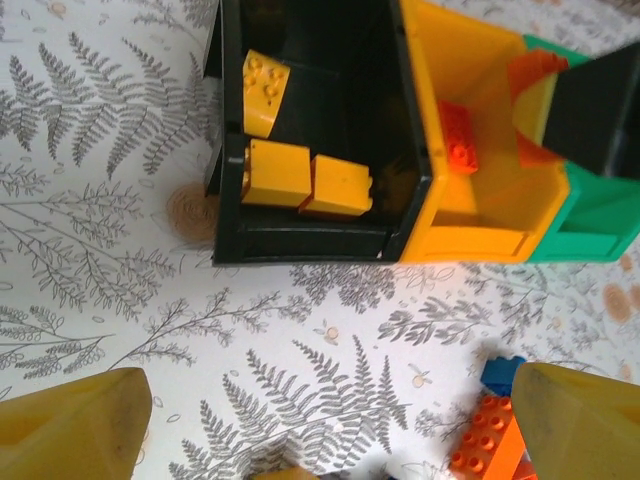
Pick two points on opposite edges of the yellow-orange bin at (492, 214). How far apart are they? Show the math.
Actual span ≈ 18.0 cm
Opposite edges: (484, 23), (485, 260)
Span in the image = √((485 − 484)² + (260 − 23)²) = 237 px
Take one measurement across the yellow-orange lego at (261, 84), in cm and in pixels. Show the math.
Actual span ≈ 5.8 cm
Opposite edges: (248, 134), (269, 58)
Span in the image = √((269 − 248)² + (134 − 58)²) = 79 px
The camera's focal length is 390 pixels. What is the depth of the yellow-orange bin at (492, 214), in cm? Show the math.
Depth = focal length × actual span / span in the image = 390 × 18.0 / 237 = 29.6 cm
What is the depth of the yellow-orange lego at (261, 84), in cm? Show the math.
Depth = focal length × actual span / span in the image = 390 × 5.8 / 79 = 28.6 cm
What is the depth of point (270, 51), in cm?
29.1
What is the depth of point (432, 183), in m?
0.229
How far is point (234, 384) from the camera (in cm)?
22.7
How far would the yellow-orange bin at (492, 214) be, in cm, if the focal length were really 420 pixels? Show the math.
Depth = focal length × actual span / span in the image = 420 × 18.0 / 237 = 31.9 cm
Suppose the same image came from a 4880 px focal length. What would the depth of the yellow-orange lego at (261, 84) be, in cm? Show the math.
Depth = focal length × actual span / span in the image = 4880 × 5.8 / 79 = 358.3 cm
